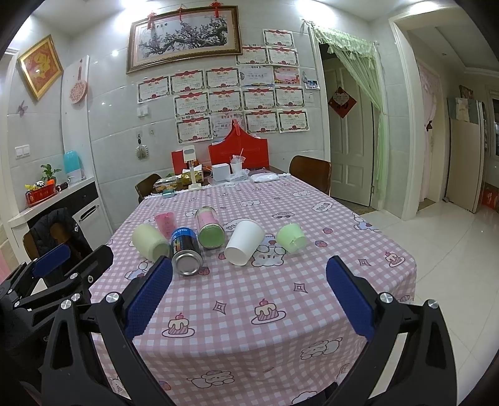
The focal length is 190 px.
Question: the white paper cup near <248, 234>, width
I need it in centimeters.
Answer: Somewhere near 5.8 cm.

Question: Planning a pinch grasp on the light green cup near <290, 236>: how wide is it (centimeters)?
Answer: Best guess: 5.6 cm.

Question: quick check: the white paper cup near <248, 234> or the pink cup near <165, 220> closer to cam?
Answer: It looks like the white paper cup is nearer.

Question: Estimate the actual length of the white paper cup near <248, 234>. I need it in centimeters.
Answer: Roughly 10.5 cm at its longest.

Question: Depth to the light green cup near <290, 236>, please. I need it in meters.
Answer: Around 0.395 m.

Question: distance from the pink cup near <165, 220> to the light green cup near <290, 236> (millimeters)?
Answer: Roughly 340 mm.

